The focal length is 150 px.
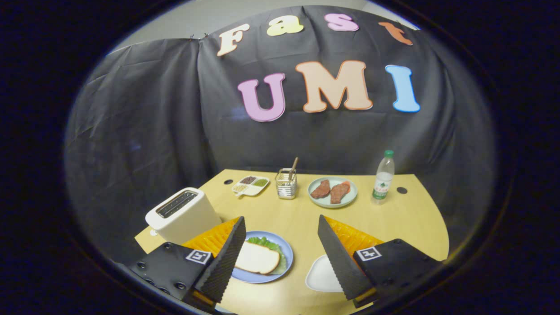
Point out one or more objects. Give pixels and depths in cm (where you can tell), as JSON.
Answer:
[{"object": "utensil", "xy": [286, 183], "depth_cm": 57.9}, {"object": "table", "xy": [397, 225], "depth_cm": 32.9}, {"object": "white tray", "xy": [320, 276]}, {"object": "white toaster", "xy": [183, 213], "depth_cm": 31.3}, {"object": "water bottle", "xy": [383, 176]}, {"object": "blue plate", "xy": [286, 254], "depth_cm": 32.0}]

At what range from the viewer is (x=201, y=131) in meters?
1.041

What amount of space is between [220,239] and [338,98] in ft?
2.572

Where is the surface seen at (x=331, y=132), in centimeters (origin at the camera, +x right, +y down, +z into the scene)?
(27.5, -15.3, 74.3)

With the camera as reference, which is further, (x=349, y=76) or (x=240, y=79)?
(x=240, y=79)

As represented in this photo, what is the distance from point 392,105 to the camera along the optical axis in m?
0.550

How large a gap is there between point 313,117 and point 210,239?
77.0 centimetres

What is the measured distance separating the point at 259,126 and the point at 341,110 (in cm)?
48.9

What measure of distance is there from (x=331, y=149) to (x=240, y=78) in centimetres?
76.3

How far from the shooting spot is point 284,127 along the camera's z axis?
2.734 ft

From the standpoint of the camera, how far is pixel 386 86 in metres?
0.525

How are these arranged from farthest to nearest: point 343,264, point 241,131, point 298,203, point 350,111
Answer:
point 241,131 > point 350,111 > point 298,203 > point 343,264

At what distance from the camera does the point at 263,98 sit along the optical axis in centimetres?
81.2

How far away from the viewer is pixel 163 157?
75.0 cm

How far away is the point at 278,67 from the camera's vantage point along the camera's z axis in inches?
27.68

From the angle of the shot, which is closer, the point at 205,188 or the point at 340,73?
the point at 340,73

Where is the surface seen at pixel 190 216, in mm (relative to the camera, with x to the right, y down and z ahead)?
(-258, 189, 333)

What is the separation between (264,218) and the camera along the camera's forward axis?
0.502 meters
